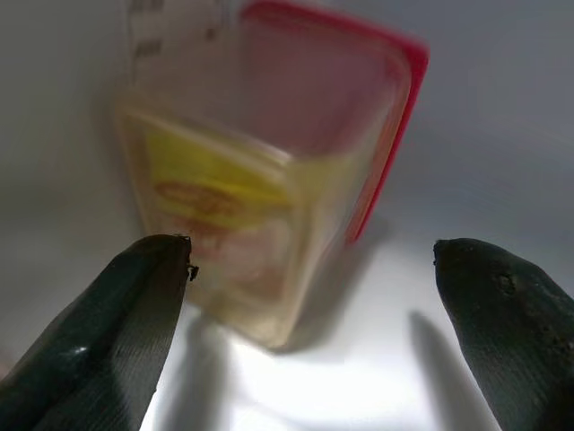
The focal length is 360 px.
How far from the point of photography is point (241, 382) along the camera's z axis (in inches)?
4.49

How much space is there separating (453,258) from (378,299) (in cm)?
5.7

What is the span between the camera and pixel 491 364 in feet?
0.240

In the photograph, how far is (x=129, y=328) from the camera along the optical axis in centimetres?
6.3

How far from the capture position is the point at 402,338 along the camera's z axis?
0.132m

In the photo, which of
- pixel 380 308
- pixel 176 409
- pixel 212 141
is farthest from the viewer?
pixel 380 308

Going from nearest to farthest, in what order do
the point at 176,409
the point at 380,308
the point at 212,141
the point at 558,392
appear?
the point at 558,392, the point at 212,141, the point at 176,409, the point at 380,308

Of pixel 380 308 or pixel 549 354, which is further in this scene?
pixel 380 308

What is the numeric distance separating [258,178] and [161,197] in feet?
0.117

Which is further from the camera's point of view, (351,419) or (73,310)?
(351,419)

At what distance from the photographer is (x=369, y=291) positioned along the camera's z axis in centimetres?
14.4

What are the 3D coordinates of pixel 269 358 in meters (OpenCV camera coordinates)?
(-0.006, 0.048, 0.119)

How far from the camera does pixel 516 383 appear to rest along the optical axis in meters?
0.066

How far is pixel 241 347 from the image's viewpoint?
0.120 meters

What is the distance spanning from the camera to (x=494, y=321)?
7.2cm

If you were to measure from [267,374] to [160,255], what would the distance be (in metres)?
0.062

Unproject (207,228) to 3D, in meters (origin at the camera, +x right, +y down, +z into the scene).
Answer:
(-0.023, 0.004, 0.107)

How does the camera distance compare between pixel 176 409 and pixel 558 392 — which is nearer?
pixel 558 392

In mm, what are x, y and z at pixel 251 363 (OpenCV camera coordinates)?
(-11, 49, 118)

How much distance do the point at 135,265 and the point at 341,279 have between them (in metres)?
0.094

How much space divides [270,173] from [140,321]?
0.039 metres

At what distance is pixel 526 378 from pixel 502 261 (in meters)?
0.022

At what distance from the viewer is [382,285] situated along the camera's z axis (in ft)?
0.482
